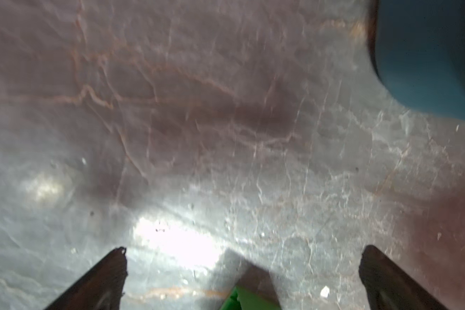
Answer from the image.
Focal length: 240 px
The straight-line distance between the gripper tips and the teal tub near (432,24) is 12.2 centimetres.
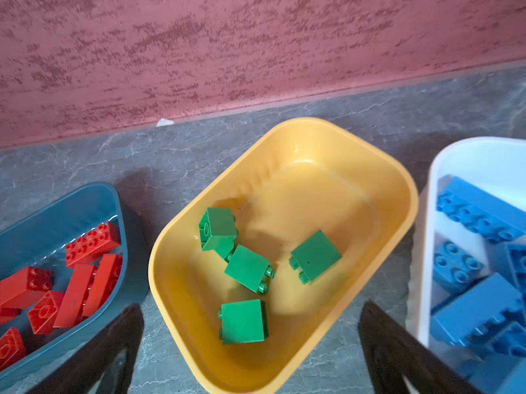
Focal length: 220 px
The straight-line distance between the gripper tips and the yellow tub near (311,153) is 23.0 centimetres.
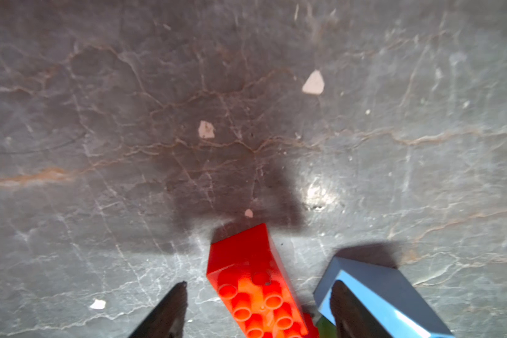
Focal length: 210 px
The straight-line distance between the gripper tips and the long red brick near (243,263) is 1.5 centimetres.
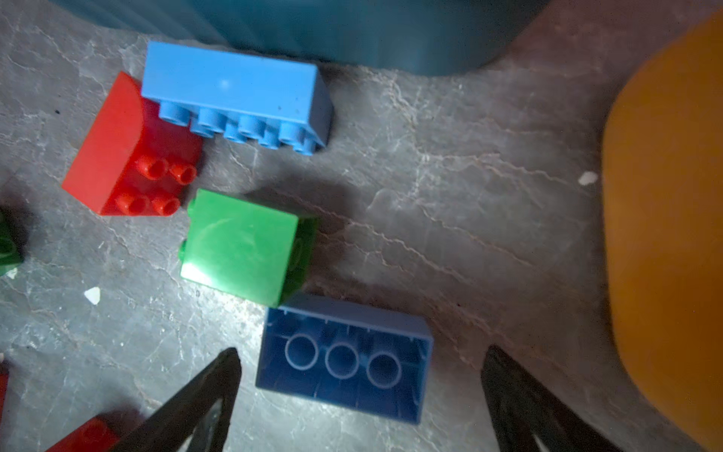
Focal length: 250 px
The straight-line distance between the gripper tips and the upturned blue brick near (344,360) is 0.8 centimetres.
